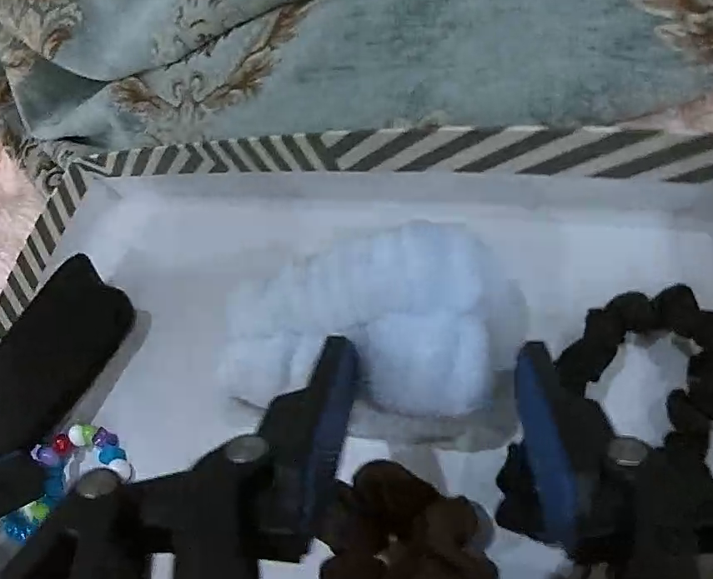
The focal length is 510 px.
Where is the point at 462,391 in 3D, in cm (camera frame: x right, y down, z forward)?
(2.3, 2.3, 11.2)

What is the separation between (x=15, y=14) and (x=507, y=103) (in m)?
0.344

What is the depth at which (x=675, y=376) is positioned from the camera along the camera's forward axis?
11.2 centimetres

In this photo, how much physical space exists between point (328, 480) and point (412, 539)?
0.124 ft

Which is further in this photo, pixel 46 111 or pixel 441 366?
pixel 46 111

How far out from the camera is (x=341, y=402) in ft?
0.354

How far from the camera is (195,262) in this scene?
21.5 cm

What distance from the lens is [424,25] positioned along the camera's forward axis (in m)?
0.187

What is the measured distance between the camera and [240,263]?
0.202 m

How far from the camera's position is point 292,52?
0.712 feet

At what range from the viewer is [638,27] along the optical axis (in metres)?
0.140

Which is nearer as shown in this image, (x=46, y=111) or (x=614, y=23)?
(x=614, y=23)

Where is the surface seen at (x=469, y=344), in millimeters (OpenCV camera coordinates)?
(25, 13, 113)

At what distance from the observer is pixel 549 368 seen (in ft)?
0.337

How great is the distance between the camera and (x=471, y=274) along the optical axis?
0.384ft

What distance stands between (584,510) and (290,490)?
4.6 cm

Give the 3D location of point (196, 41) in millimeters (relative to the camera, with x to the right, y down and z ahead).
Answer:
(-93, -133, 251)

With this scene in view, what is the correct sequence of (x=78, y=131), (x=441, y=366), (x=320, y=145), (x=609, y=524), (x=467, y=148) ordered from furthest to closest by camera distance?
(x=78, y=131), (x=320, y=145), (x=467, y=148), (x=441, y=366), (x=609, y=524)

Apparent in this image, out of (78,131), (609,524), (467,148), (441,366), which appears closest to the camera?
(609,524)

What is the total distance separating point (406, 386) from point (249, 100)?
178 mm

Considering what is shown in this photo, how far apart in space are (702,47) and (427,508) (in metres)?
0.164

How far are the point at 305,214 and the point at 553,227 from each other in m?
0.094

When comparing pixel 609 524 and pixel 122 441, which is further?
pixel 122 441
